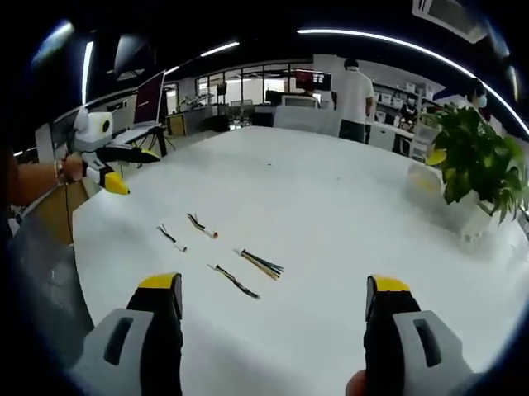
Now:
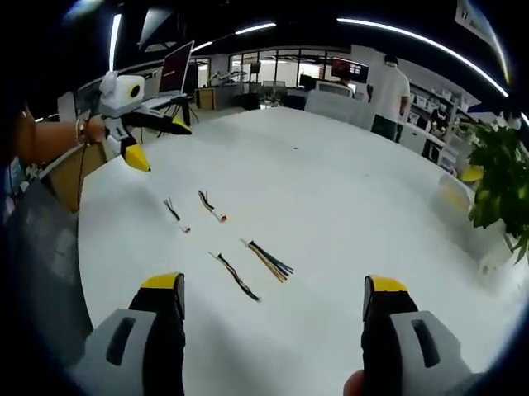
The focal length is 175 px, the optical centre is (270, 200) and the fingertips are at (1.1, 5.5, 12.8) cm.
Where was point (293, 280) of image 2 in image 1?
[285, 277]
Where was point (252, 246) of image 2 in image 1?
[244, 254]
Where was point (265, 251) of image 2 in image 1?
[257, 256]
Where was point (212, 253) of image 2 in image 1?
[210, 265]
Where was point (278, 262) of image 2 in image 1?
[270, 264]
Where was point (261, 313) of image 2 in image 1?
[260, 309]
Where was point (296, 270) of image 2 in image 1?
[286, 268]
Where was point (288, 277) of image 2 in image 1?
[280, 275]
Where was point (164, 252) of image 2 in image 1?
[166, 270]
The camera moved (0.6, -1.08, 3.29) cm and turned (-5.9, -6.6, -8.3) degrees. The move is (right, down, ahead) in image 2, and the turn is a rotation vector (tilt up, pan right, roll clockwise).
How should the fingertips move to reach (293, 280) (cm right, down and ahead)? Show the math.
In image 1: (285, 277)
Lens distortion: small
Corrected for the turn = (285, 277) rotated by (5.9, 6.6, 8.3) degrees = (295, 260)
Shift in y = 260 − 280 = -20 px
Pixels from centre = 260 − 200 = 60 px
Depth = (focal length × move down − pixels from centre × move ahead) ÷ shift = (175 × (-1.08) − 60 × 3.29) ÷ (-20) = (-189 − 197.4) ÷ (-20) = -386.4 ÷ (-20) = 19.3 cm
Right of the camera ≈ 2.7 cm
Down from the camera ≈ 9.6 cm
Offset = (right, down, depth) − fingertips = (2.7, 9.6, 19.3) − (1.1, 5.5, 12.8) = (1.6, 4.1, 6.5) cm
If I closed now, would that point be between the fingertips? no
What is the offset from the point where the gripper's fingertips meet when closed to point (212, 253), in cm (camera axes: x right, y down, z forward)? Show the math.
In image 1: (210, 265)
Lens distortion: too large to triangulate
Estimated depth ≈ 21.2 cm
Right of the camera ≈ -7.6 cm
Down from the camera ≈ 6.9 cm
Offset = (right, down, depth) − fingertips = (-7.6, 6.9, 21.2) − (1.1, 5.5, 12.8) = (-8.7, 1.4, 8.4) cm
If I closed now, would that point be between the fingertips? no
